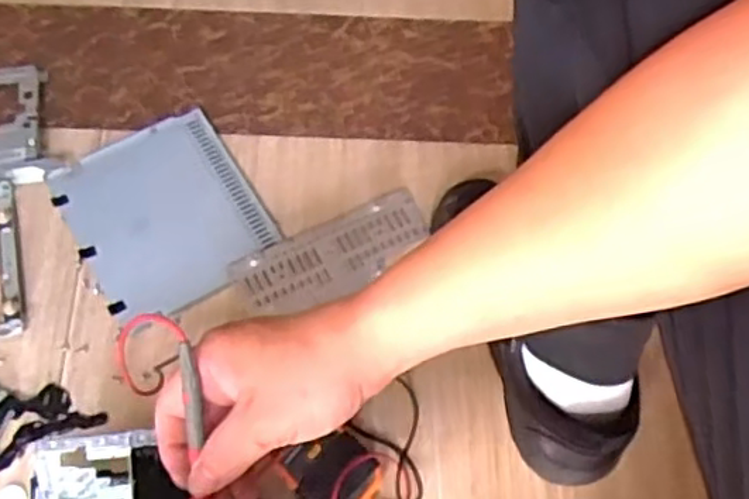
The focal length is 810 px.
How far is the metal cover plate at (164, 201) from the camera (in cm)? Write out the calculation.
Edges: (87, 266), (250, 182)
Physical size ≈ 16.3 cm
Size in pixels = √((250 - 87)² + (266 - 182)²) = 183 px
Depth = focal length × physical size / size in pixels = 810 × 16.3 / 183 = 72.1 cm
